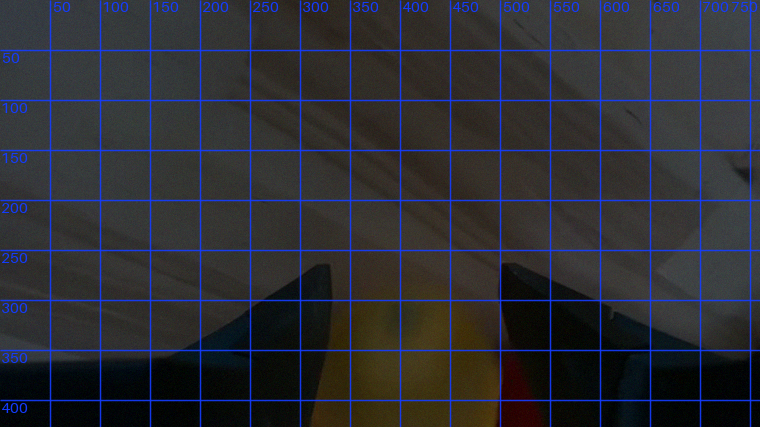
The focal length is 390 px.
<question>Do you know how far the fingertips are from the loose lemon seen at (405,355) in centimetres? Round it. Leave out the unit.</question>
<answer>5</answer>
